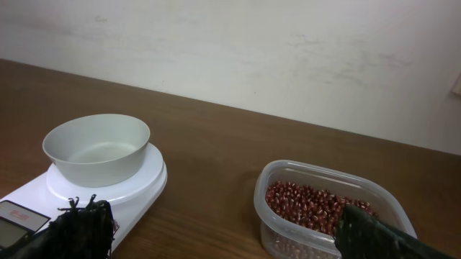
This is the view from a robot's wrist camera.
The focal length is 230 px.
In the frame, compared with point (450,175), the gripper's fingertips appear lower.
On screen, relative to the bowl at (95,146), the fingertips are lower.
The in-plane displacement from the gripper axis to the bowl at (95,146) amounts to 198 mm left and 94 mm down.
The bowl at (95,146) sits 316 mm from the gripper's fingertips.
